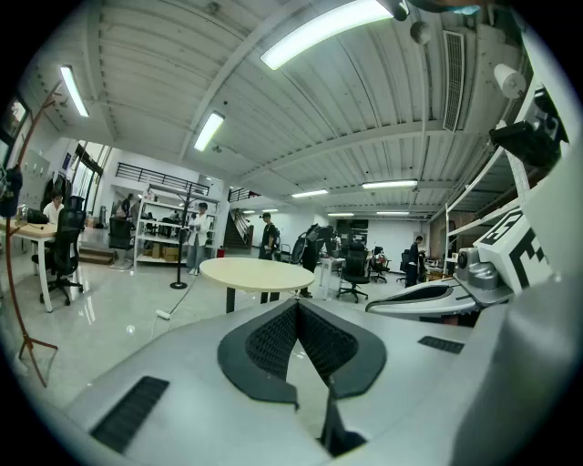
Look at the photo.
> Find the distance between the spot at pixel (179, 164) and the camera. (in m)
2.81
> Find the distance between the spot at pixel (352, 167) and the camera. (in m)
2.93
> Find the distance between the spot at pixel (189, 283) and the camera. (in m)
2.02
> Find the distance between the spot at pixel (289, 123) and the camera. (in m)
1.93
